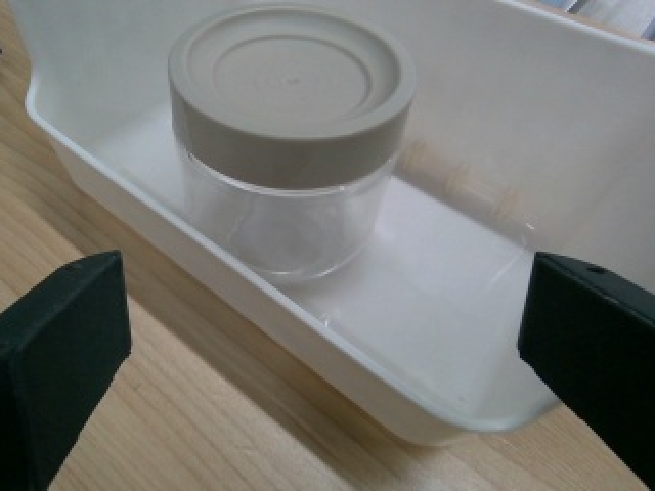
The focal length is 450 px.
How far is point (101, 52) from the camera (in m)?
0.211
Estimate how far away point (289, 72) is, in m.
0.149
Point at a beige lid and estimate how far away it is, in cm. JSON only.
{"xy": [295, 78], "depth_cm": 14.7}
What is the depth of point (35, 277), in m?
0.195
